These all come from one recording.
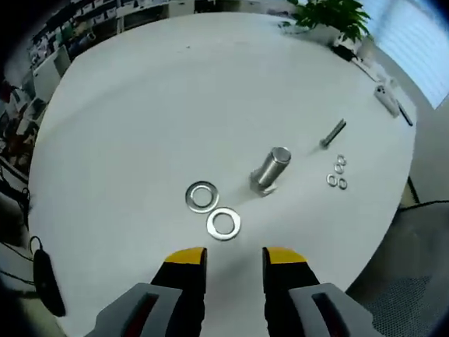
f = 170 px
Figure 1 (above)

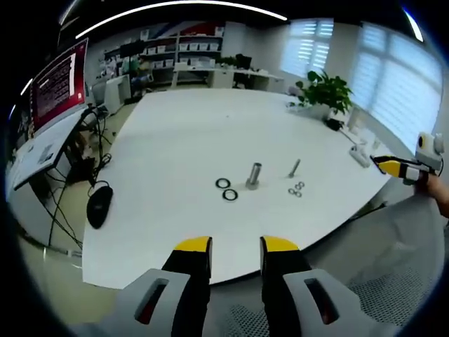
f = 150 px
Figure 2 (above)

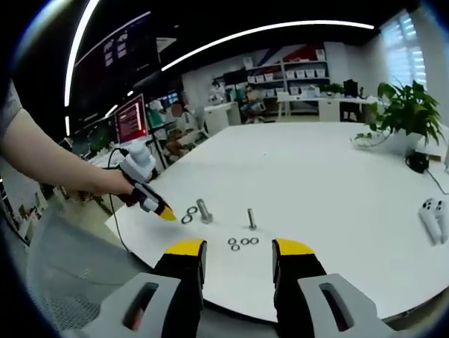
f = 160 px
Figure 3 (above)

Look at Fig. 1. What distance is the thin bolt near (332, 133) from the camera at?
The z-distance from the camera to the thin bolt near (332, 133) is 198 mm.

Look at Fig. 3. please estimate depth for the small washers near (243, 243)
The small washers near (243, 243) appear at a camera distance of 312 mm.

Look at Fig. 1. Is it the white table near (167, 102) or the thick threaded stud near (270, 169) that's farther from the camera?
Seen from the camera, of the white table near (167, 102) and the thick threaded stud near (270, 169) the further one is the white table.

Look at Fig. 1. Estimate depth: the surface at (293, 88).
Looking through the camera, the surface at (293, 88) is about 290 mm away.

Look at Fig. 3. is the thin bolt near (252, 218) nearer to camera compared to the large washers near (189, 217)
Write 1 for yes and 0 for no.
1

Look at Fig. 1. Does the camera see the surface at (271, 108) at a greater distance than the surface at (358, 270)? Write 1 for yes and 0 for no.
1

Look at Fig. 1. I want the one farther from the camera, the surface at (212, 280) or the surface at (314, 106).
As for the surface at (212, 280) and the surface at (314, 106), the farther away is the surface at (314, 106).

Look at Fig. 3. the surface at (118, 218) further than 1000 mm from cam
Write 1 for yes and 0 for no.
0

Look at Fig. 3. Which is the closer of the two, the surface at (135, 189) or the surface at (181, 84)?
Looking at the surface at (135, 189) and the surface at (181, 84), what sits nearer the lens is the surface at (135, 189).

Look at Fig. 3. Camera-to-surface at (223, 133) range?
Along the camera's viewing axis, the surface at (223, 133) is 1184 mm out.

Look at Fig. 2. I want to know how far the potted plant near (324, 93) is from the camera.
Along the camera's viewing axis, the potted plant near (324, 93) is 730 mm out.

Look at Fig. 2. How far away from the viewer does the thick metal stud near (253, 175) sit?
The photo places the thick metal stud near (253, 175) at a depth of 337 mm.

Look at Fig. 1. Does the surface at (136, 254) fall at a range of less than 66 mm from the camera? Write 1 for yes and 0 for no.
0

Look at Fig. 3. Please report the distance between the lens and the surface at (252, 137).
The camera is separated from the surface at (252, 137) by 938 mm.

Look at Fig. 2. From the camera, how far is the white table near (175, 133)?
The white table near (175, 133) appears at a camera distance of 500 mm.

